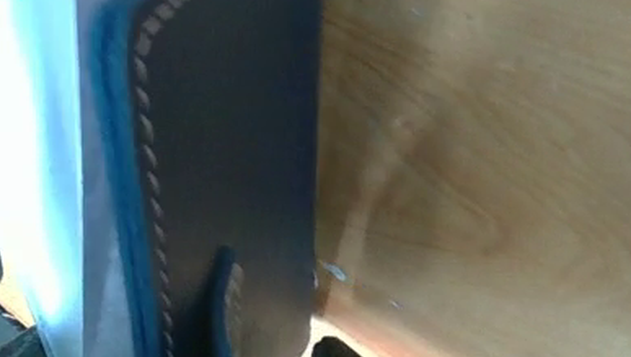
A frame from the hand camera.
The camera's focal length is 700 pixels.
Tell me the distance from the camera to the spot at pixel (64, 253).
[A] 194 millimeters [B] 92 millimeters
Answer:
[B] 92 millimeters
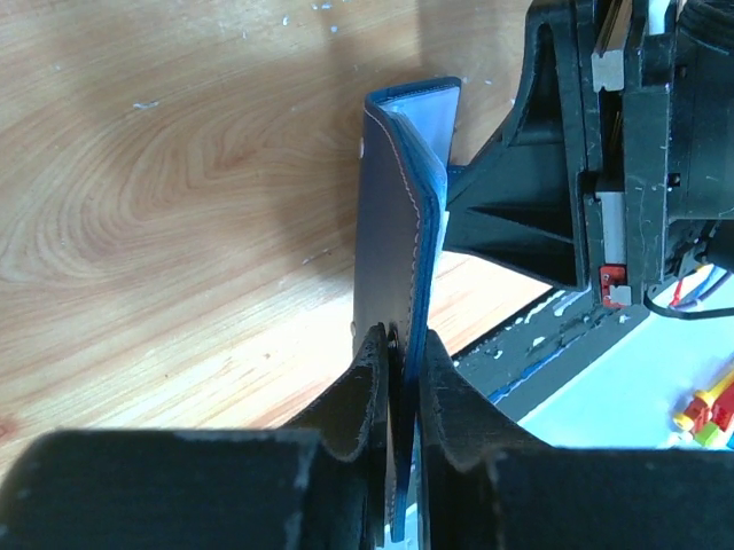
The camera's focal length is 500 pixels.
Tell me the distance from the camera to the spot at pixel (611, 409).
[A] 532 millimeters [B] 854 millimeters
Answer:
[A] 532 millimeters
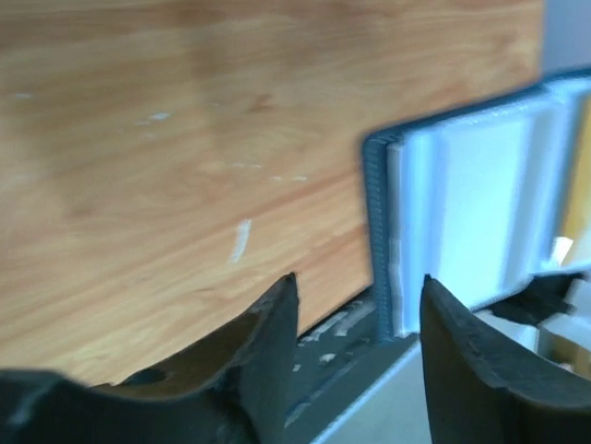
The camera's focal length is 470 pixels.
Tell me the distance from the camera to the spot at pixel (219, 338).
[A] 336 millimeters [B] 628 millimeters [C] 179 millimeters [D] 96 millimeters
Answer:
[D] 96 millimeters
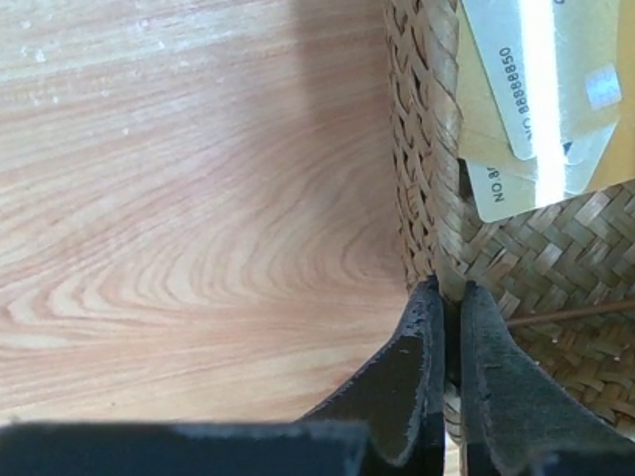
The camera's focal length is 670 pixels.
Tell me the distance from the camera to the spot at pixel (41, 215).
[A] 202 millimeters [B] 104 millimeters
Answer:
[A] 202 millimeters
